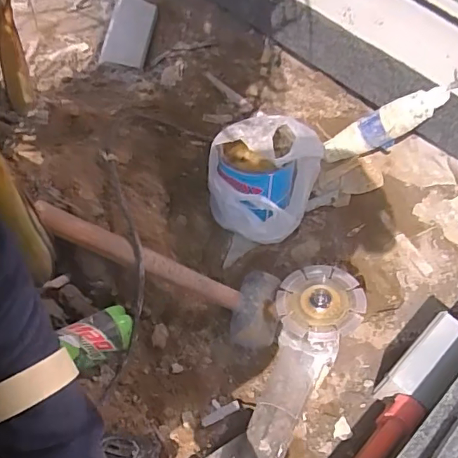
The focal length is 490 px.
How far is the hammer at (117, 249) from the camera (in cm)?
63.7
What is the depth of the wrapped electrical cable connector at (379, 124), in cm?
73.5
